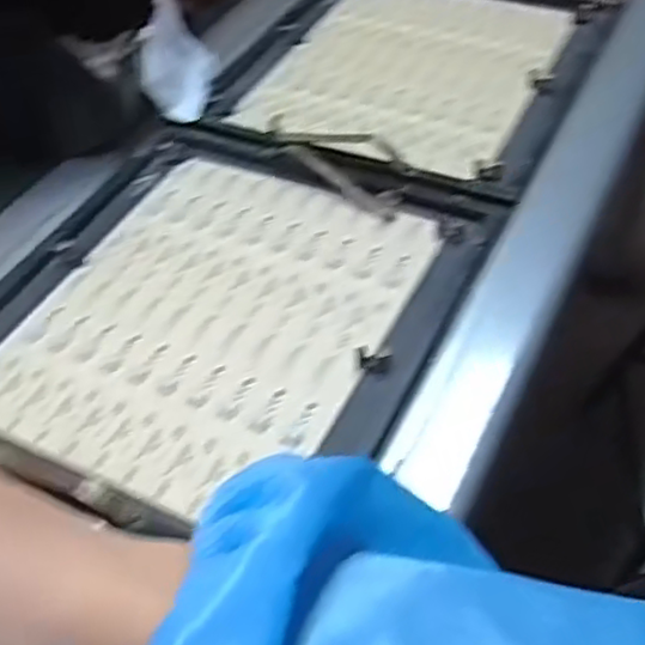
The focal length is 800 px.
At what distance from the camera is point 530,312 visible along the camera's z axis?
1.502 ft

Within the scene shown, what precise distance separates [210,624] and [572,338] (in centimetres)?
98.9

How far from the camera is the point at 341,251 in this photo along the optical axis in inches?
20.64

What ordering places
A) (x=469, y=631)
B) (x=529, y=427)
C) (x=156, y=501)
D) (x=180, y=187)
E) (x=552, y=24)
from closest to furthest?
(x=469, y=631) < (x=156, y=501) < (x=180, y=187) < (x=552, y=24) < (x=529, y=427)

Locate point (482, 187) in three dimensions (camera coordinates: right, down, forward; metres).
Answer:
(0.108, -0.092, 0.550)

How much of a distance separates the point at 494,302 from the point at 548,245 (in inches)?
2.23

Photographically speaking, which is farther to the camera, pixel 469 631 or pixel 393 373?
pixel 393 373

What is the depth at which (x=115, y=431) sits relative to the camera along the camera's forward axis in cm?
43.5

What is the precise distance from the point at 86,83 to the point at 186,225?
116mm

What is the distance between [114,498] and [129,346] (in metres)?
0.115

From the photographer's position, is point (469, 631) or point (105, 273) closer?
point (469, 631)

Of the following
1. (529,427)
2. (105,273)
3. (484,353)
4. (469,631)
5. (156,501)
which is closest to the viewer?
(469,631)

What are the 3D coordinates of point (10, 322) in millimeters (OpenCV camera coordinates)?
(-194, 0, 491)

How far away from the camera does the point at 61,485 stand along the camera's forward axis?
15.17 inches

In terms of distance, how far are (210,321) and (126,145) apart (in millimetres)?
193

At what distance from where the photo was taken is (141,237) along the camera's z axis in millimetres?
545

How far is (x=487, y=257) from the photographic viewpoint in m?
0.501

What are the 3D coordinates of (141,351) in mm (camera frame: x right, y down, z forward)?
(-108, 17, 473)

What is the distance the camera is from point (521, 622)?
0.298 metres

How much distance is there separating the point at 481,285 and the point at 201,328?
0.170 metres

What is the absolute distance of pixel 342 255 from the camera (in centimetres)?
52.0

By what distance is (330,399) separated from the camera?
441 millimetres

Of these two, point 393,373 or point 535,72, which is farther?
point 535,72
